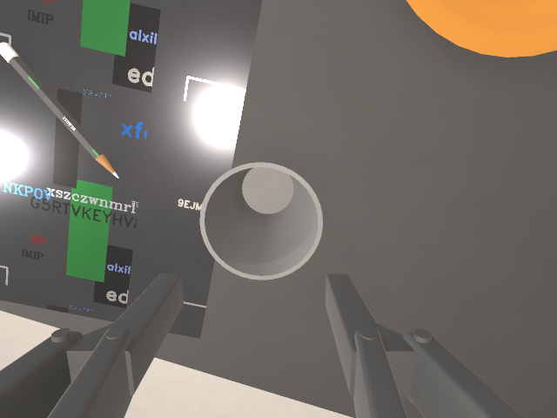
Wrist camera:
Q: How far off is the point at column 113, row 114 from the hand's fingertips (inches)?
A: 9.7 in
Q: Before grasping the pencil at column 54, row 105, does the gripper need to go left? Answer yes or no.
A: yes
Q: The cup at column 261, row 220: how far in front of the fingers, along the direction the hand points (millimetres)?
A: 167 mm
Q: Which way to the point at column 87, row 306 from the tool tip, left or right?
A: left
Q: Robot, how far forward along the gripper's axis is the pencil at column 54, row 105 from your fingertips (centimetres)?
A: 17.7 cm
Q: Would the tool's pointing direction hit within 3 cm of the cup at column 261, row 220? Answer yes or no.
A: yes
